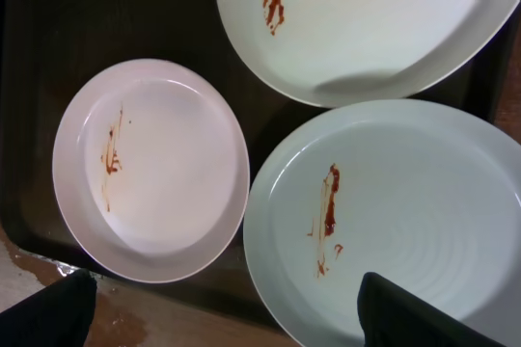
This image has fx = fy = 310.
what's the forward distance to the back plate at pixel column 363, row 48 from the fingertips along the tool axis
Reply in plain English. Answer: In the gripper's forward direction, the gap from the tips to the back plate at pixel column 363, row 48 measures 0.166 m.
The back plate at pixel column 363, row 48, relative to the gripper: left side or right side? Reply in plain English. Answer: Horizontally, the back plate at pixel column 363, row 48 is offset from the gripper to the right.
